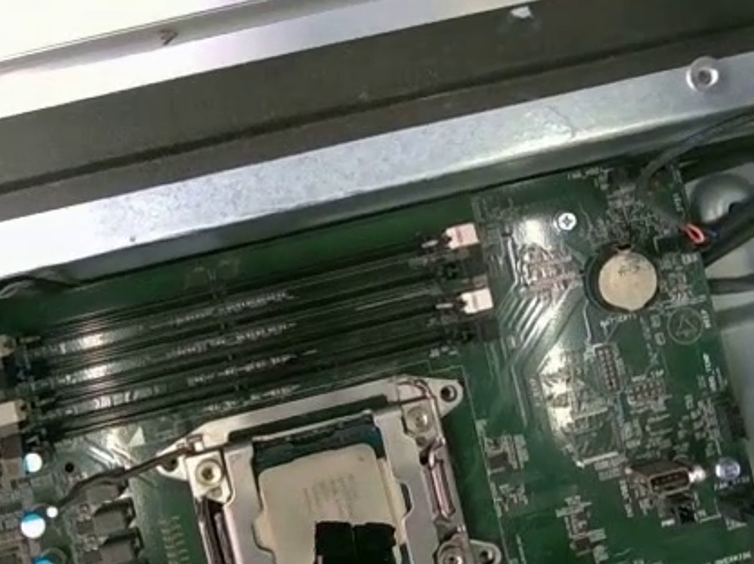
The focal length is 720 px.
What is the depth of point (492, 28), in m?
0.088
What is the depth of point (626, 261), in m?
0.235
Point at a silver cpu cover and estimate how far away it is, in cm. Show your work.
Pixel: (357, 452)
Endpoints: (202, 534), (450, 476)
Apparent size = √((450 - 202)² + (534 - 476)²) = 255 px
True size ≈ 8.1 cm
Depth = focal length · true size / apparent size = 720 · 8.1 / 255 = 22.9 cm
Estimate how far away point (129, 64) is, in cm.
26.3
